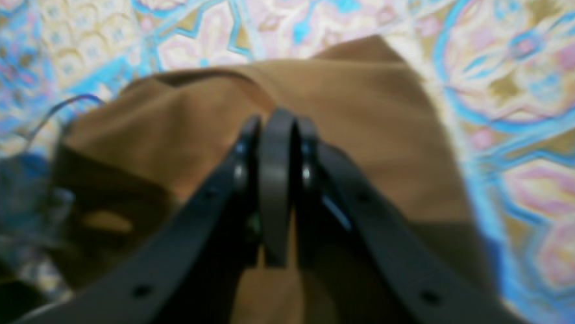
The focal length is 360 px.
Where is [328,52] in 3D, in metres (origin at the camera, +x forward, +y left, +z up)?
(0.224, -0.025, 0.069)

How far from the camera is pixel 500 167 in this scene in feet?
0.631

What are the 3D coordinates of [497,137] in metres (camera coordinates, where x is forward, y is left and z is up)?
(0.193, -0.113, 0.013)

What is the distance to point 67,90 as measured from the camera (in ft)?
0.981

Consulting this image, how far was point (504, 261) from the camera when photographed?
0.191 m

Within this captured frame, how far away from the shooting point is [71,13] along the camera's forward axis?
0.297m

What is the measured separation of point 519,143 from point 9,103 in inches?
15.88

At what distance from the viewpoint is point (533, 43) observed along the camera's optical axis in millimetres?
188

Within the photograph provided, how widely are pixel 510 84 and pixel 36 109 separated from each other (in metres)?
0.361

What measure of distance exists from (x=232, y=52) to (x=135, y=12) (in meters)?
0.093

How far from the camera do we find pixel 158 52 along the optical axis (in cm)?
26.9

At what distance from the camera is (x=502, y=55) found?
19.2 centimetres

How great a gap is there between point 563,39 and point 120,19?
29.6 centimetres

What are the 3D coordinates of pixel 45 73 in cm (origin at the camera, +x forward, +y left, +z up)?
(30.7, 21.1, 7.7)

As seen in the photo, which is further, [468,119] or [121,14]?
[121,14]

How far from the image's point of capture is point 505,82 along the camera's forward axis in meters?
0.192

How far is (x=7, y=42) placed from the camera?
0.322 metres

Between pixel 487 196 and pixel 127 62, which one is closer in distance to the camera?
pixel 487 196

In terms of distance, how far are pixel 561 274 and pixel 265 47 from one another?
21.4 centimetres

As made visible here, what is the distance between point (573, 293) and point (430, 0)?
0.173m

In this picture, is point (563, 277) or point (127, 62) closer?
point (563, 277)
